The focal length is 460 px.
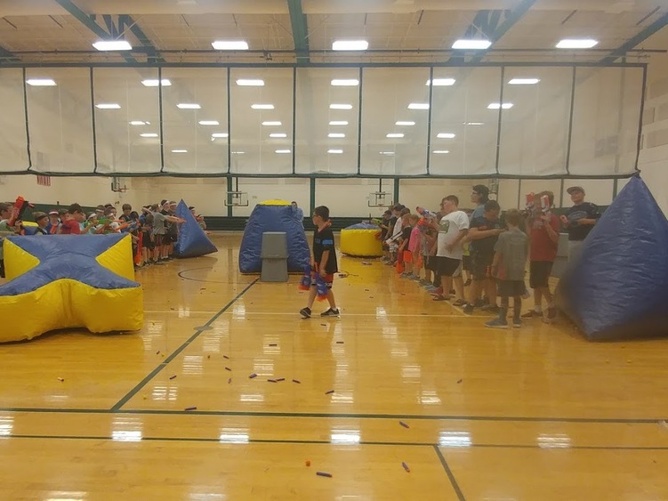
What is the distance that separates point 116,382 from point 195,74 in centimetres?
1078

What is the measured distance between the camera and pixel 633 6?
12.1 metres

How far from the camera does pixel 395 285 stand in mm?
8454

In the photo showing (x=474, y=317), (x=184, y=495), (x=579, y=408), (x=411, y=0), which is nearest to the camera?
(x=184, y=495)

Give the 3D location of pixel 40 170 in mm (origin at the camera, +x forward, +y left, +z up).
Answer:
(12014, 7879, 2146)

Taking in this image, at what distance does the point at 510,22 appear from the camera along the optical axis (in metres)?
12.5

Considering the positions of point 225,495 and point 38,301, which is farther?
point 38,301

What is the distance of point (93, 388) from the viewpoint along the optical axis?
10.5 feet

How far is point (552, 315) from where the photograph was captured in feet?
18.2

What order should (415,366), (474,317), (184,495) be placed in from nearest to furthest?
(184,495) → (415,366) → (474,317)

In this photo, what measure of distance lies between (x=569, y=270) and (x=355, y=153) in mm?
8275

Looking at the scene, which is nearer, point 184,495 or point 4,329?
point 184,495

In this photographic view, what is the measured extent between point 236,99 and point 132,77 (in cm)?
279

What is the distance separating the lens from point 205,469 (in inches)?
87.5

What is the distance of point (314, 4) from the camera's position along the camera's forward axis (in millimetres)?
11655

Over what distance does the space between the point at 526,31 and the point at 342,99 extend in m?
6.34

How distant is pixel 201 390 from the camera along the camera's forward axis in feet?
10.6

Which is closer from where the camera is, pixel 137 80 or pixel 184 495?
pixel 184 495

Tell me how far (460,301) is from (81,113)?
1097 centimetres

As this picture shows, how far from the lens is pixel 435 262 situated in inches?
283

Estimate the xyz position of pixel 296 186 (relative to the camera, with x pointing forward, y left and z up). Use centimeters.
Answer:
(2686, 220, 372)

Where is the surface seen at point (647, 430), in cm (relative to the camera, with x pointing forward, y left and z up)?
(279, -181, -104)

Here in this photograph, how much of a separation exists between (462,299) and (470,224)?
124 cm
